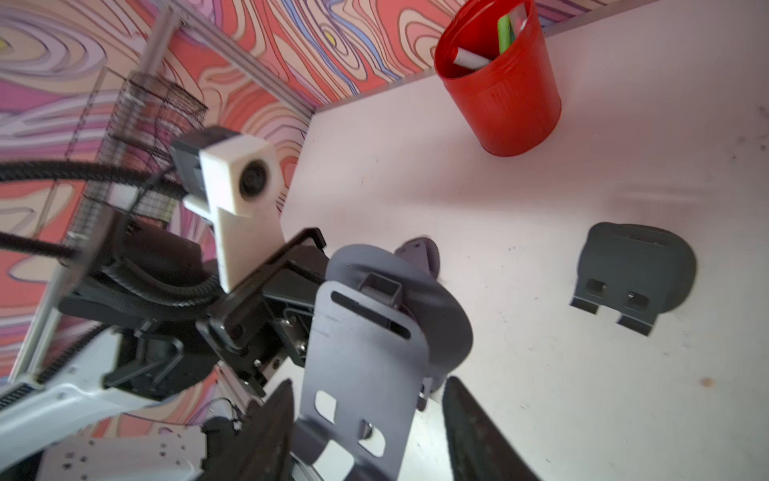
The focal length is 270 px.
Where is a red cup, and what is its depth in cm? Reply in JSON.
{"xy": [506, 97], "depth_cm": 30.0}
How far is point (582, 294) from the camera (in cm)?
26.7
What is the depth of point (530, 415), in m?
0.292
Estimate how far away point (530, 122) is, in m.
0.334
